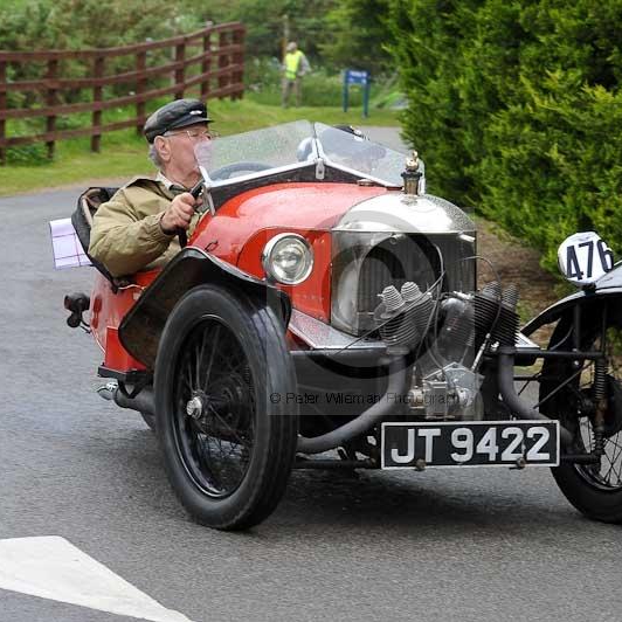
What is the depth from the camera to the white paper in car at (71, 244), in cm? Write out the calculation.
Edge pixels: (65, 218), (73, 267)
Physical span across the view: about 25.6 cm
Span in pixels = sqrt((73 - 65)^2 + (267 - 218)^2) = 50 px
Focal length: about 2960 px
Depth = focal length * physical span / span in pixels = 2960 * 25.6 / 50 = 1515.5 cm
